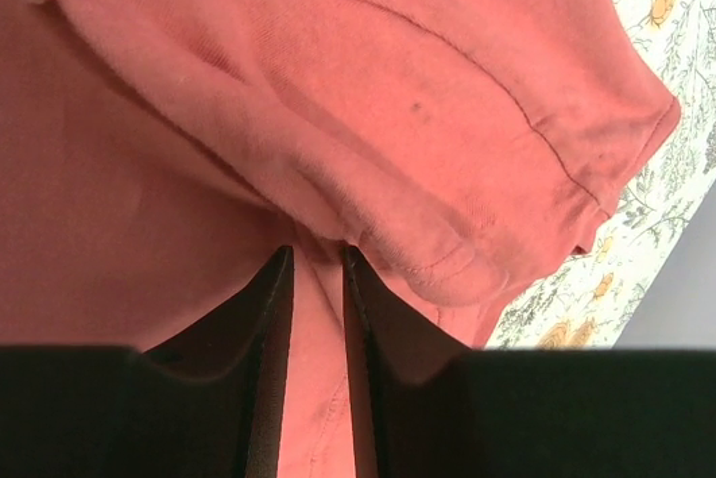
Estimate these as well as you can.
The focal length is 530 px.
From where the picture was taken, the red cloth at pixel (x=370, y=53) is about 14.2 cm away.
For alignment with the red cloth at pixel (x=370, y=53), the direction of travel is right.
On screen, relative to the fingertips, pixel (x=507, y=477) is lower.
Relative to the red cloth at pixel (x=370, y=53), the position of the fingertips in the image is lower.
